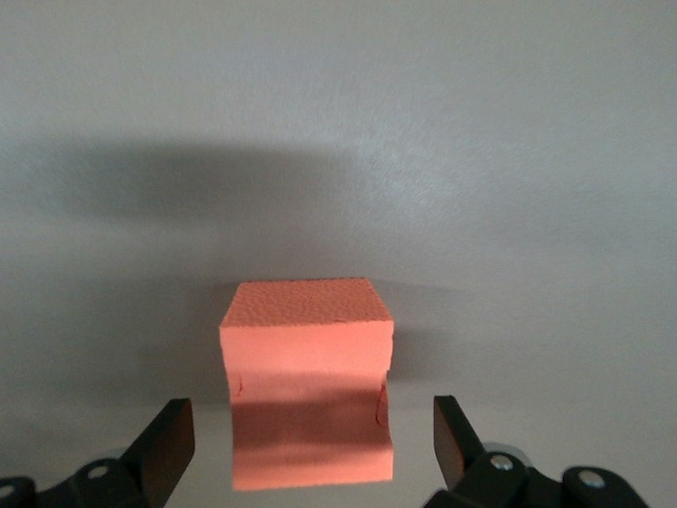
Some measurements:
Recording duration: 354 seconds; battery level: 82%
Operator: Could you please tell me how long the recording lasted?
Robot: The recording lasted 354 seconds.
Operator: Give me the range from the camera to pixel x=298, y=238.
Robot: 7.4 inches
Operator: the depth at pixel x=85, y=220?
Robot: 7.0 inches
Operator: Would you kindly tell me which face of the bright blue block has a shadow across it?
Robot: The block is actually an orange-pink colour rather than blue, and the shadow falls across its front face.
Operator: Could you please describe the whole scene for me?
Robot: An orange-pink block with a textured top sits on a plain grey surface. Dark gripper fingers reach in from the lower left and lower right, on either side of the block. Soft shadows fall across the surface and the front of the block.
Operator: Estimate the camera's range to the orange block at x=307, y=381.
Robot: 5.6 inches
Operator: I need to know which is nearer the camera, pixel x=162, y=475 or pixel x=297, y=168.
Robot: pixel x=162, y=475
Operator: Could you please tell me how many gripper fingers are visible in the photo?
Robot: There are two gripper fingers visible, one on each side.
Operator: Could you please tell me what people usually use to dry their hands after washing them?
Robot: A towel.
